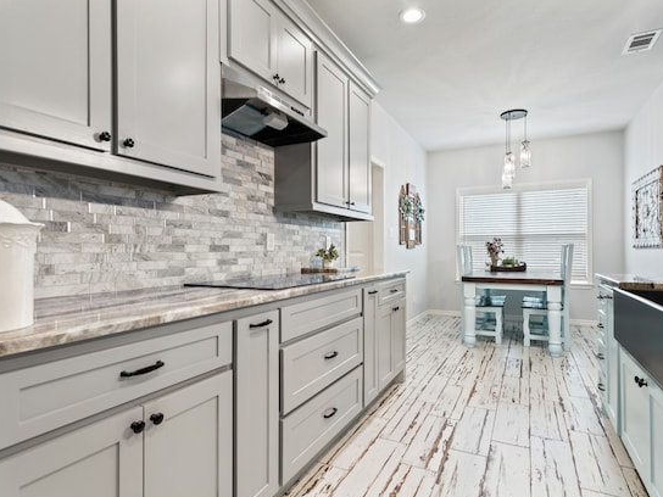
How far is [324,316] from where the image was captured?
194cm

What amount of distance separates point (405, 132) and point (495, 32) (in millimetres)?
2430

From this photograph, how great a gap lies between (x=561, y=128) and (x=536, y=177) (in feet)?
2.53

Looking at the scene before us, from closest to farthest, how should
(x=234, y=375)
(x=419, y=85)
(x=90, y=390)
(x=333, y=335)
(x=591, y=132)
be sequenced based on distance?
(x=90, y=390)
(x=234, y=375)
(x=333, y=335)
(x=419, y=85)
(x=591, y=132)

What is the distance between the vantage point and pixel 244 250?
7.68 ft

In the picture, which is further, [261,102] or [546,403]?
[546,403]

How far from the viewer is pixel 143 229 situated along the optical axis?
177 centimetres

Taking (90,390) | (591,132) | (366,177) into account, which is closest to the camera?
(90,390)

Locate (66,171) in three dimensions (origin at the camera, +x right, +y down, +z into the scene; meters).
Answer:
(-0.95, -0.28, 1.45)

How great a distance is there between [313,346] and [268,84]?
137cm

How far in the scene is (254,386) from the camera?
146 centimetres

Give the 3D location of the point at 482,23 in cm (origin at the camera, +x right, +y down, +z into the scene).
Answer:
(107, -160, 274)

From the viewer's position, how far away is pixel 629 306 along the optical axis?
167cm

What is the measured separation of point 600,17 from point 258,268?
2.89 m

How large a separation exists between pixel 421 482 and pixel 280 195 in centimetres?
180

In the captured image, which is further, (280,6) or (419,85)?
(419,85)

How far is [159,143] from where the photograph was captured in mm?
1493

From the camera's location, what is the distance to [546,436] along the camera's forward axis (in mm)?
2189

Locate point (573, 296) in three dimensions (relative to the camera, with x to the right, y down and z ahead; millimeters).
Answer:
(3378, 672, 5333)

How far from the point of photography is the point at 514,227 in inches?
227

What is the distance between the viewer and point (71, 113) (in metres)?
1.22

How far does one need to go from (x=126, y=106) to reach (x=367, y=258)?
3.28 meters

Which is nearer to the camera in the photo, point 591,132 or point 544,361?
point 544,361
